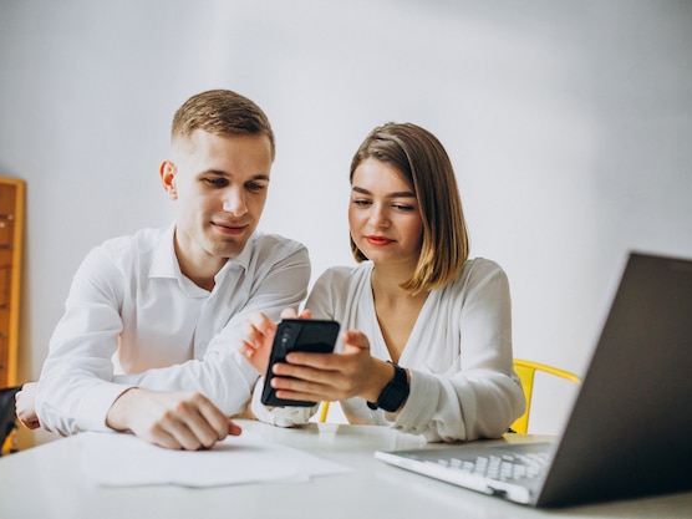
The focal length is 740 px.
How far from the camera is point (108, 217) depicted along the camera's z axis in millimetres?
3306

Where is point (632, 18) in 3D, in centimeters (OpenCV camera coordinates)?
(98, -82, 252)

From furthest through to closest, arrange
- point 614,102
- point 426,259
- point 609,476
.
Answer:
point 614,102 > point 426,259 > point 609,476

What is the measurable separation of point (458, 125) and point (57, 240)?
1.89 metres

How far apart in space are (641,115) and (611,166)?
20 cm

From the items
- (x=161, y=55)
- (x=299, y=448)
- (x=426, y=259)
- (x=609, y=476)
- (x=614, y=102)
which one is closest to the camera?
(x=609, y=476)

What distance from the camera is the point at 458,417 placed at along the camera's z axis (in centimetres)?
109

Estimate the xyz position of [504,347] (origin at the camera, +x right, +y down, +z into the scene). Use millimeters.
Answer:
(286, 159, 1328)

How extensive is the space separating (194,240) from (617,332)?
106 cm

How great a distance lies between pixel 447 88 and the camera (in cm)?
277

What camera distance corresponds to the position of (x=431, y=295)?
4.88 feet

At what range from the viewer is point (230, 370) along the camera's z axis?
1.33 meters

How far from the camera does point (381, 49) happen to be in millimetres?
2892

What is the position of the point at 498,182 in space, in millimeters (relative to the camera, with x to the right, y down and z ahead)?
(551, -279, 2667)

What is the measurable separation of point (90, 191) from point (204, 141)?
81.1 inches

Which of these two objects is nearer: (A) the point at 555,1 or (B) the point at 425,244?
(B) the point at 425,244

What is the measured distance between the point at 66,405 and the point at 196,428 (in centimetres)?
35

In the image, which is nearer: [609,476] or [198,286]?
[609,476]

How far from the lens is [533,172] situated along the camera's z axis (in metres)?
2.61

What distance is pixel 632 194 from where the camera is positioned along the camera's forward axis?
8.14ft

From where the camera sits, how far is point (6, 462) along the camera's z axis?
2.47 ft

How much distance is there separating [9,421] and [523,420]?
67.1 inches

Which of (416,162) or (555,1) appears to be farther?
(555,1)
